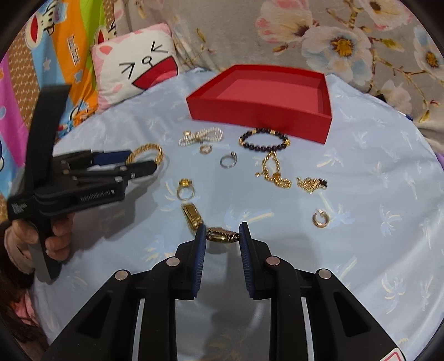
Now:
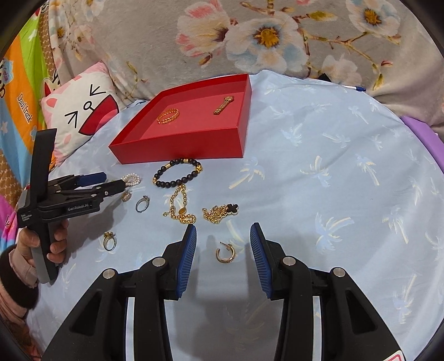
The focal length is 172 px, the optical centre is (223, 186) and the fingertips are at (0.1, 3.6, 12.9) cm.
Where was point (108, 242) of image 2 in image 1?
[182, 191]
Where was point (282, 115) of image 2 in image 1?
[350, 120]
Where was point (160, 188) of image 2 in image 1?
[248, 150]
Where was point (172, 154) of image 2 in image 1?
[257, 123]
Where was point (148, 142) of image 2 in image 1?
[232, 104]
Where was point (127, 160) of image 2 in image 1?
[201, 116]
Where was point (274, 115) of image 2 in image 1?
[344, 118]
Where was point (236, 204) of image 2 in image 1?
[326, 180]
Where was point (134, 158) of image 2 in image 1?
[211, 116]
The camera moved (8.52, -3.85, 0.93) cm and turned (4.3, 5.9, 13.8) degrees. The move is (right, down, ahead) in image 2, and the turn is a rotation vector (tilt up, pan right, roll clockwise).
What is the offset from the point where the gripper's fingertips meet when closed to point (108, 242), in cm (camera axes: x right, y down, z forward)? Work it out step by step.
In image 1: (182, 191)
Lens distortion: too large to triangulate
Depth by eye: about 17.6 cm
Right of the camera: about -14.6 cm
Down from the camera: about 7.1 cm
Offset = (right, down, depth) - fingertips = (-14.6, 7.1, 17.6) - (0.1, 3.6, 12.9) = (-14.7, 3.5, 4.7) cm
Between the fingers? no
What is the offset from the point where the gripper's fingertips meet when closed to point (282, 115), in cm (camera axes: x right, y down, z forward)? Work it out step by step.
In image 1: (350, 120)
Lens distortion: too large to triangulate
Depth by eye: about 28.6 cm
Right of the camera: about 11.0 cm
Down from the camera: about -13.2 cm
Offset = (right, down, depth) - fingertips = (11.0, -13.2, 28.6) - (0.1, 3.6, 12.9) = (10.9, -16.8, 15.7) cm
Between the fingers? no
